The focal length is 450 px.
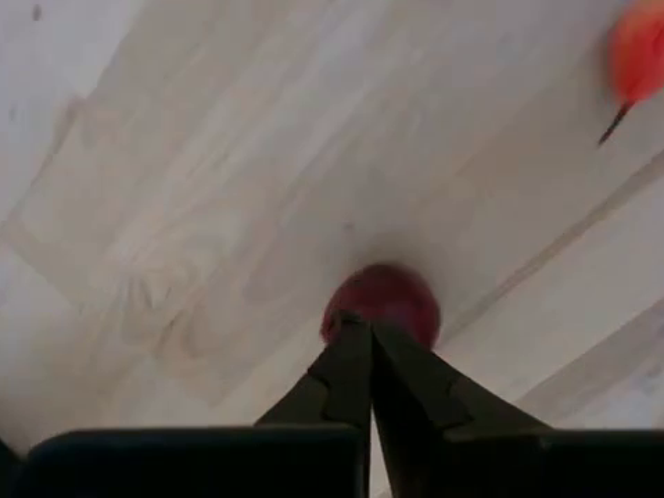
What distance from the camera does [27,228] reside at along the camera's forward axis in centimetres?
23.1

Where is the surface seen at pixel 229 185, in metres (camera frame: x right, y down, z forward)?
(-0.046, -0.029, 0.202)

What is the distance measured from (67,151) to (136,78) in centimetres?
5.3

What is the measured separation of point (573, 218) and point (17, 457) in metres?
0.34

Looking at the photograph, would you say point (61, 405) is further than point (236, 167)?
Yes

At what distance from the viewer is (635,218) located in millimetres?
176

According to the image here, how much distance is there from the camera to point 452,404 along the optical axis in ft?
0.21

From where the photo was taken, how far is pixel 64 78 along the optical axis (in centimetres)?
20.1

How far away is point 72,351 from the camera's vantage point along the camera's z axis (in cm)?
25.1

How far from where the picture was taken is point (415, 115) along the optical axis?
17.9 centimetres

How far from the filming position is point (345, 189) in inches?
7.61

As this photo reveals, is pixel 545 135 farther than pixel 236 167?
No

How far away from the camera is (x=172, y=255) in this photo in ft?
0.72

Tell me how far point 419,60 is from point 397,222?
0.212 ft

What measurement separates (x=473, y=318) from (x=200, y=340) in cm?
13.6

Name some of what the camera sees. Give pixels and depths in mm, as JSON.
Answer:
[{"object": "dark red ball", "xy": [381, 296], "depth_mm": 180}]

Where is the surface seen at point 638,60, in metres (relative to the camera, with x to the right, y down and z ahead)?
(0.100, -0.062, 0.148)

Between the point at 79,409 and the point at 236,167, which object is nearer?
the point at 236,167
